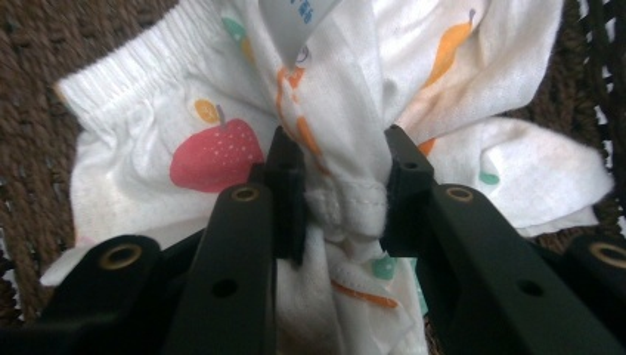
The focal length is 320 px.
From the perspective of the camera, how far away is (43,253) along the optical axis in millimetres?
121

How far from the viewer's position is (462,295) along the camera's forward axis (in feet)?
0.202

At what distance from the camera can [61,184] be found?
0.120m

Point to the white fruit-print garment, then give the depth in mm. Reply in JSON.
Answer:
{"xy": [347, 133], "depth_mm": 83}

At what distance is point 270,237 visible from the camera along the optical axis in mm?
65

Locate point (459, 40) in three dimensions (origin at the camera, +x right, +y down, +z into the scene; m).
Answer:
(0.049, -0.045, 0.106)

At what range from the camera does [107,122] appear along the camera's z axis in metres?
0.107

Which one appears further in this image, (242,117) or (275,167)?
(242,117)

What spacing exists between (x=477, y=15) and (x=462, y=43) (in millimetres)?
10

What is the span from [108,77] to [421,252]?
11.3 centimetres

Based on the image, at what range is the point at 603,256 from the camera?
61 mm

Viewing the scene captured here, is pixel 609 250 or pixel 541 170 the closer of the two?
pixel 609 250

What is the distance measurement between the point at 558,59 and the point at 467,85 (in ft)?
0.219

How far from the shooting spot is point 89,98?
0.107 meters

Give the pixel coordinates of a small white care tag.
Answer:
(294, 18)

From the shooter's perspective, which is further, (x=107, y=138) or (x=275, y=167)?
(x=107, y=138)

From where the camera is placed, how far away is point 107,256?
0.193 ft

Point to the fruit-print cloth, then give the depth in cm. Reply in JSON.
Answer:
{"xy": [347, 159], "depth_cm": 8.4}

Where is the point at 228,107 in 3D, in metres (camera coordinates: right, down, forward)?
(-0.029, -0.024, 0.108)

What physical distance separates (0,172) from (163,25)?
3.24 inches
